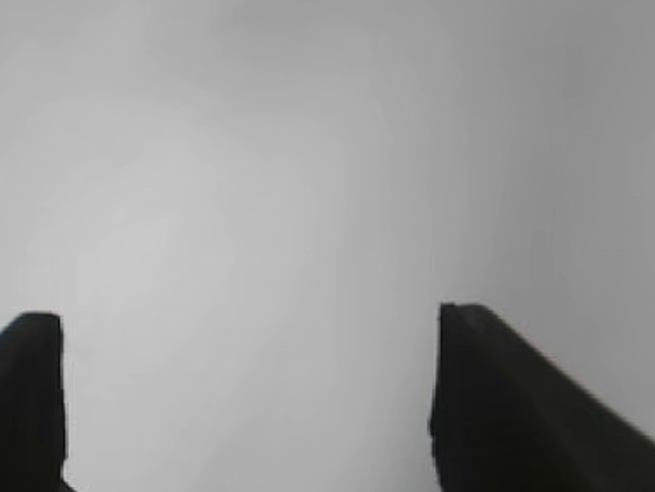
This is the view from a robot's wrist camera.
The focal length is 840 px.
**How far away from the viewer does pixel (256, 300) sit?**
32 cm.

**Work out how far pixel (407, 372) is from the camera's viewpoint.**
34 cm.

**depth from camera for pixel (316, 31)**
29 cm.

**How far does the camera sit from pixel (501, 331)?**
11 cm.

**distance camera pixel (40, 460)**
11 cm.

**How much distance lies between pixel (407, 372) and pixel (316, 31), point to point?**
14 cm.

**What is the distance between the camera and pixel (506, 417)?**
10 cm.

**Estimate depth: pixel (215, 391).**
34 cm.

